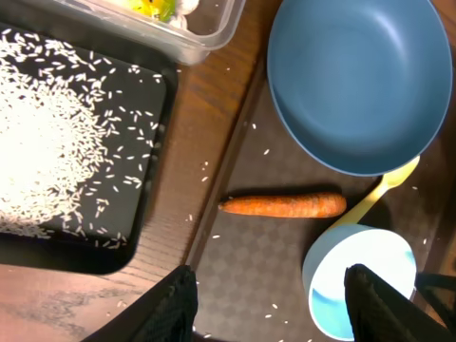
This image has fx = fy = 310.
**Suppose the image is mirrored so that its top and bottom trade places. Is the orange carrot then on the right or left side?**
right

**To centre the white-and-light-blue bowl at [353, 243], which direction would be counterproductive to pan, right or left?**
left

